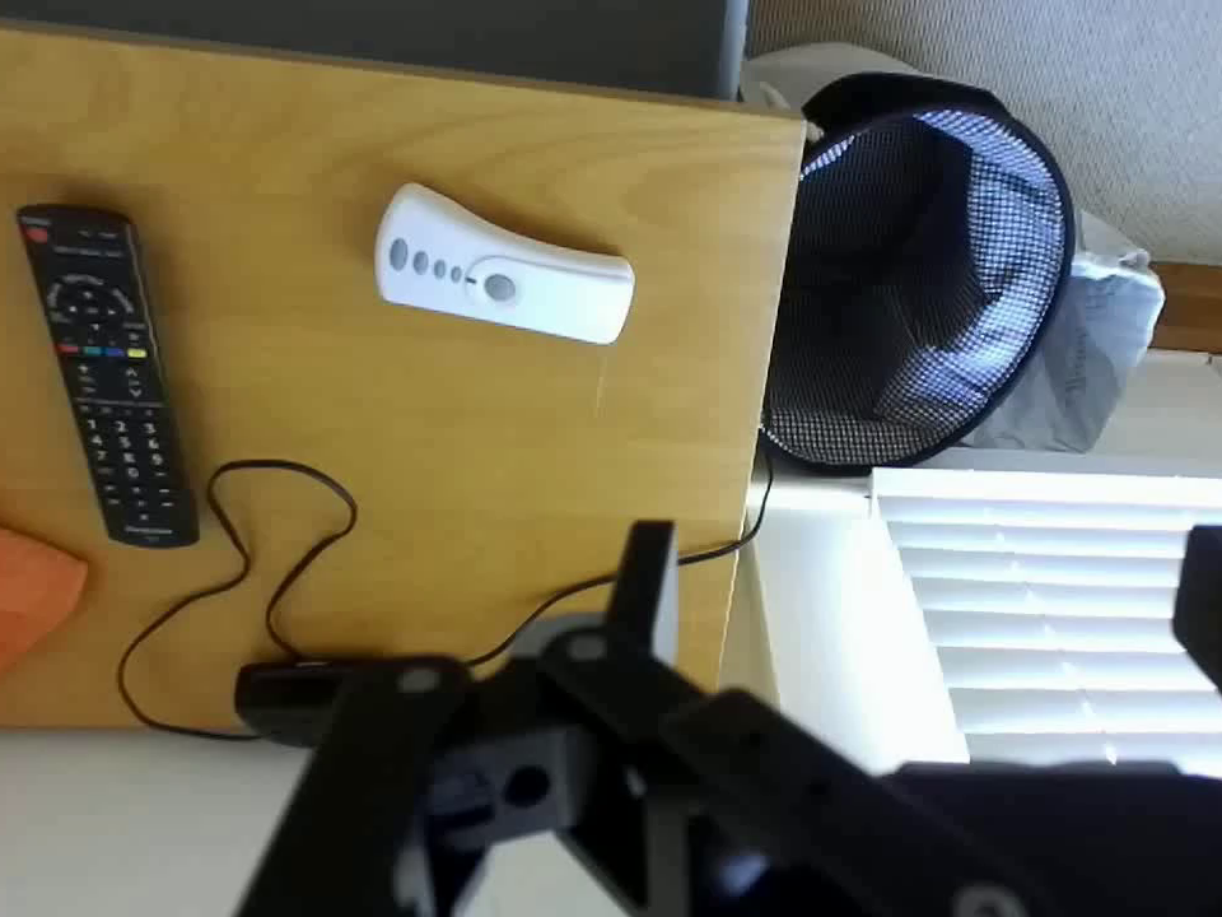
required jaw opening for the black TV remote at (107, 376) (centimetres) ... 5.4
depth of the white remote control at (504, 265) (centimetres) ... 47.7
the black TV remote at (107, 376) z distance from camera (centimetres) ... 50.0
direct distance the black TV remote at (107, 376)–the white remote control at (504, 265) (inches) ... 8.9
